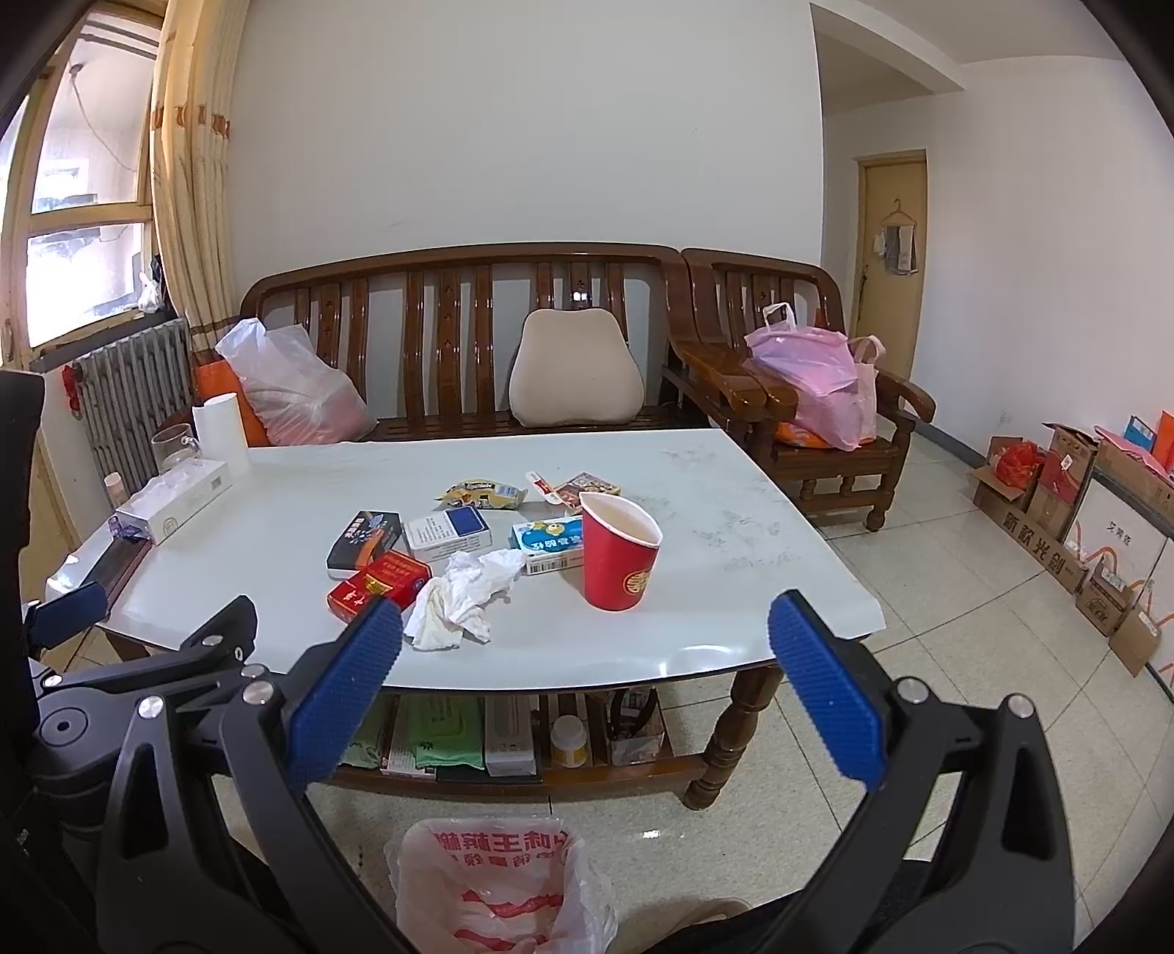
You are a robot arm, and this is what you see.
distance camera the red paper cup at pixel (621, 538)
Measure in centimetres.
33.3
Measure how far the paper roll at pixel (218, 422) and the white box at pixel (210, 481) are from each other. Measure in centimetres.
10.0
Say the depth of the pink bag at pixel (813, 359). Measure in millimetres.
1111
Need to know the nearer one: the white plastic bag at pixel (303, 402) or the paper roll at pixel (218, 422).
paper roll
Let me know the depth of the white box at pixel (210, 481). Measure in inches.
19.8
